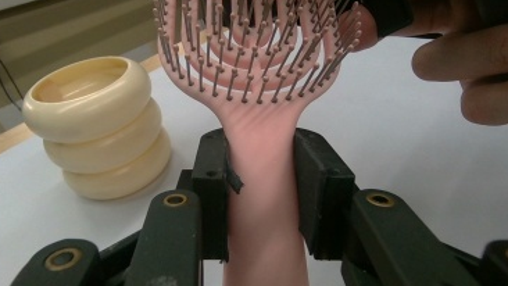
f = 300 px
> How far should the jaws open to grab the cream holder, in centimeters? Leave out the unit.
9.6
> What's the distance to the cream holder from the camera position, in centimeters? Leave out the unit.
21.5
> What's the length of the vector from the cream holder at pixel column 90, row 108 to the pink hairbrush at pixel column 258, row 68, in centimeters? Leave out the unit.
16.3
